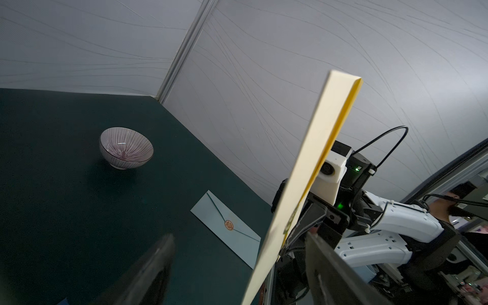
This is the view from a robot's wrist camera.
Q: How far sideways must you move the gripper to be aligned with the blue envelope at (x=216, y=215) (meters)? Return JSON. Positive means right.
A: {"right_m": -0.072}
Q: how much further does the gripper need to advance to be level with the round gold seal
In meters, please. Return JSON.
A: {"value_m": 0.286}
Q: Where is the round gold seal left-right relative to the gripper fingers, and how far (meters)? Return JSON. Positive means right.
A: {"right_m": -0.034}
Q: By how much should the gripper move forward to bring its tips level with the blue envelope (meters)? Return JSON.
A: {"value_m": 0.293}
